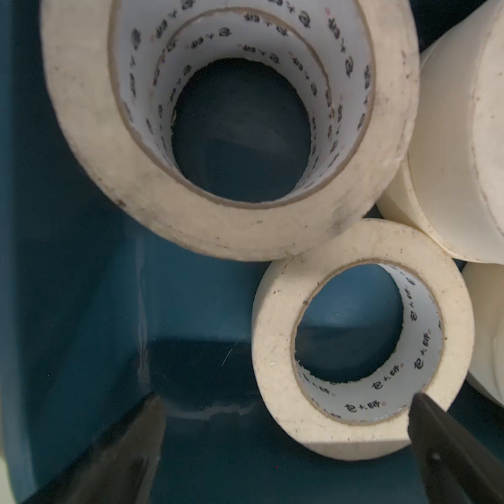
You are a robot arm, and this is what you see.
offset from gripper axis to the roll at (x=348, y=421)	0.033 m to the right, 0.052 m down
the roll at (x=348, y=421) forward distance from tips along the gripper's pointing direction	0.030 m
